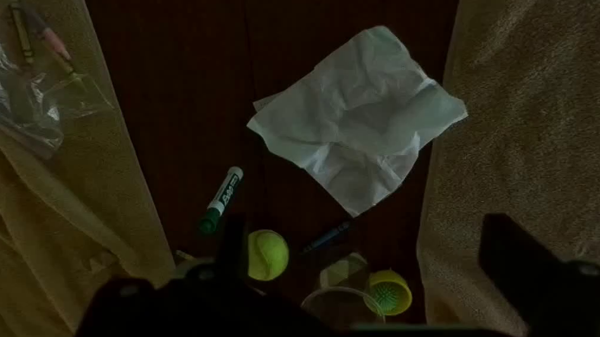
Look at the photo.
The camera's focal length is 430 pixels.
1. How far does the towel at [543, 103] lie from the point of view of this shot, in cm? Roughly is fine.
45 cm.
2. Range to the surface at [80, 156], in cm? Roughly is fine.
55 cm.
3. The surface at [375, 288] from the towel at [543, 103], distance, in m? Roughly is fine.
0.30 m.
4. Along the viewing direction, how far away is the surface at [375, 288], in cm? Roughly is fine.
58 cm.
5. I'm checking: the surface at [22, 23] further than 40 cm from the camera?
Yes.
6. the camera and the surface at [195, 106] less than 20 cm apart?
No.
